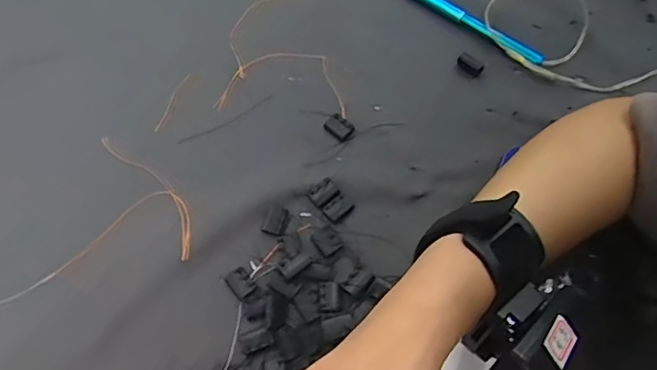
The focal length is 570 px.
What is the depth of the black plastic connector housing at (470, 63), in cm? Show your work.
Endpoints: (458, 56), (481, 72)
Physical size ≈ 2.2 cm
Size in the image = √((481 − 458)² + (72 − 56)²) = 28 px
Distance = focal length × physical size ÷ size in the image = 570 × 2.2 ÷ 28 = 44.8 cm
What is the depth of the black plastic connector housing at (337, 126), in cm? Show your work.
Endpoints: (328, 118), (350, 136)
Physical size ≈ 2.1 cm
Size in the image = √((350 − 328)² + (136 − 118)²) = 28 px
Distance = focal length × physical size ÷ size in the image = 570 × 2.1 ÷ 28 = 42.8 cm
